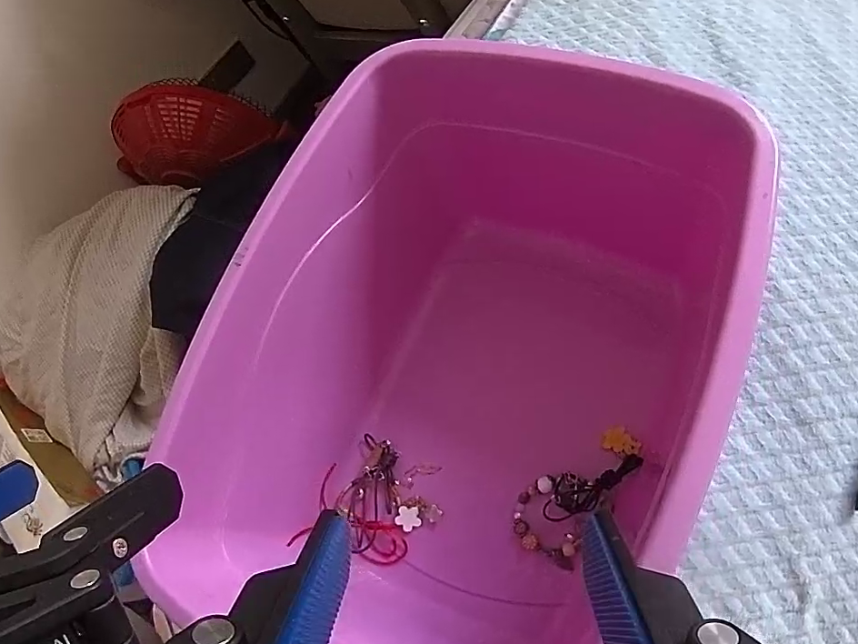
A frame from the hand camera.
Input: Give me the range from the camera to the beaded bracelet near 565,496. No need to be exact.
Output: 0.38 m
